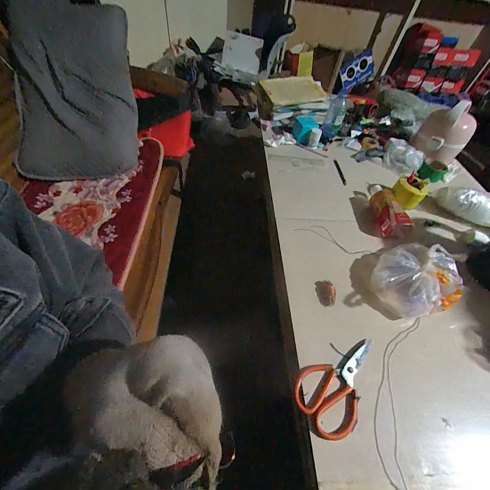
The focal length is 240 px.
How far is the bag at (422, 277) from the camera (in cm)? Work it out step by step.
Endpoints: (369, 282), (463, 282)
Real span: about 21.1 cm
Span in the image = 463 - 369 = 94 px
Depth = focal length * real span / span in the image = 240 * 21.1 / 94 = 53.9 cm
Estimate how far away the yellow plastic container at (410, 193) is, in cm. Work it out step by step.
Endpoints: (391, 190), (428, 190)
Real span: about 11.3 cm
Span in the image = 428 - 391 = 37 px
Depth = focal length * real span / span in the image = 240 * 11.3 / 37 = 73.3 cm
